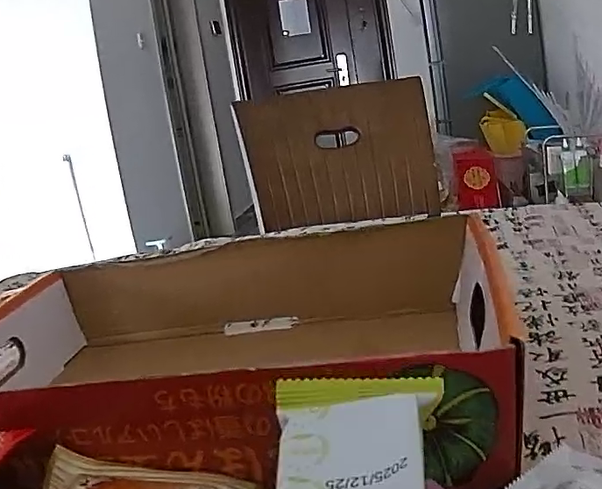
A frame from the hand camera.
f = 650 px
[INFO] the spot at pixel <46, 109> observed depth: 286 centimeters
[INFO] distance camera to the spot at pixel <92, 116>: 285 centimeters
[INFO] the spot at pixel <187, 303> camera distance: 49 centimeters
[INFO] estimated depth of the spot at pixel <86, 446>: 27 centimeters
[INFO] the spot at pixel <131, 198> camera range: 302 centimeters
[INFO] more distant of the spot at pixel <338, 23> / the spot at pixel <61, 176>: The spot at pixel <338, 23>
